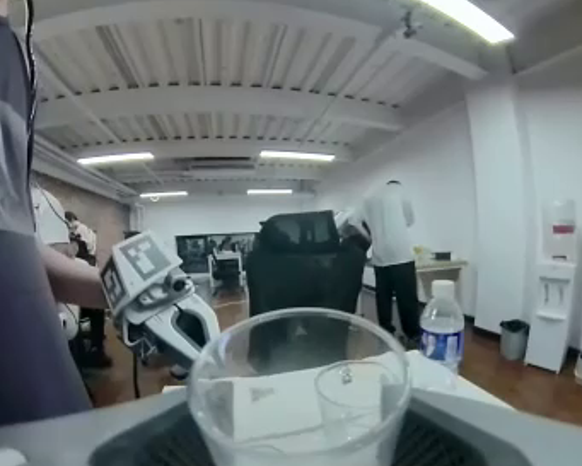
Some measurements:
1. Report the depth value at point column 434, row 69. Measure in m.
2.390 metres
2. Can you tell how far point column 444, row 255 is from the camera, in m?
2.688 metres
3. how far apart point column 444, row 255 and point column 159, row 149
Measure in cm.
449.4 centimetres
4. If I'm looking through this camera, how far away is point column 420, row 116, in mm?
3048 millimetres
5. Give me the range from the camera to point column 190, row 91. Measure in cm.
281.8 centimetres
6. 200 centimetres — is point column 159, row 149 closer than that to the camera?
no
